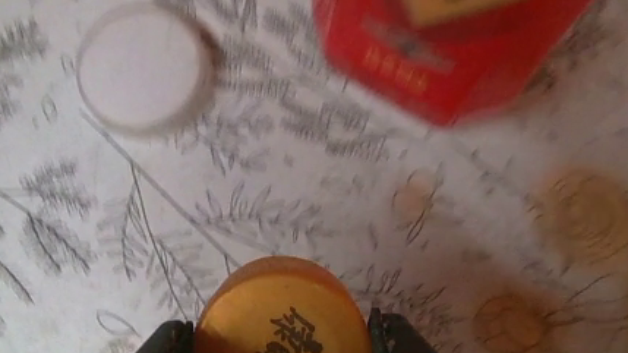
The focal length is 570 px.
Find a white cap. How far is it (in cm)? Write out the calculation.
Position in the image: (144, 57)
Opposite edges: (79, 76), (211, 60)
Apparent size = sqrt((211 - 79)^2 + (76 - 60)^2) = 133 px
Real size: about 3.9 cm
Distance from the camera = focal length * real size / apparent size = 570 * 3.9 / 133 = 16.7 cm
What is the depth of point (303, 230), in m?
0.169
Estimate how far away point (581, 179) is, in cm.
17.0
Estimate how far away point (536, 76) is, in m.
0.177
